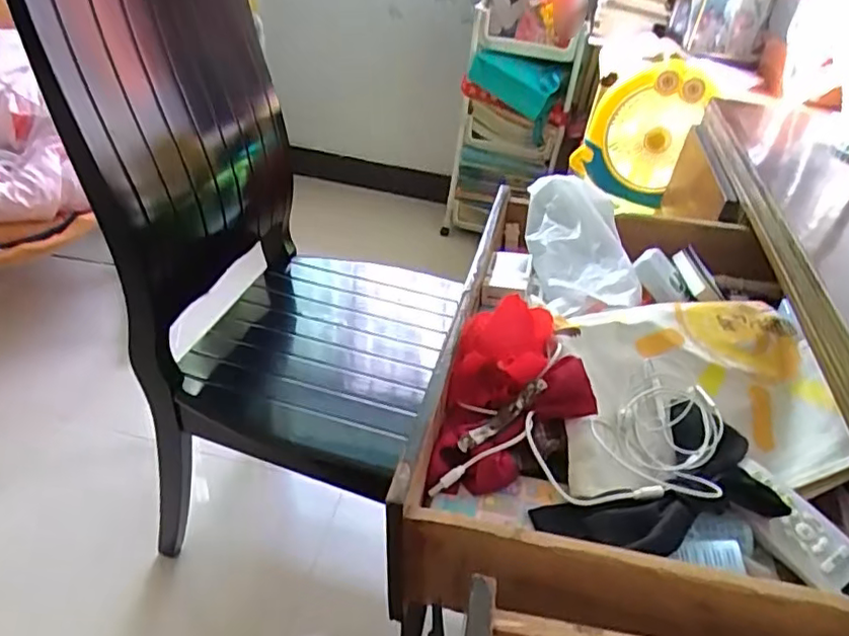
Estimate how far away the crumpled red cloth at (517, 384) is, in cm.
49.8
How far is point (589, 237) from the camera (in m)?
0.670
